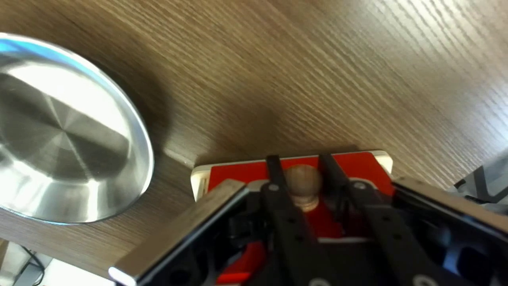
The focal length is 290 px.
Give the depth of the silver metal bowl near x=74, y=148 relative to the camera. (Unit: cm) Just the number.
20.8

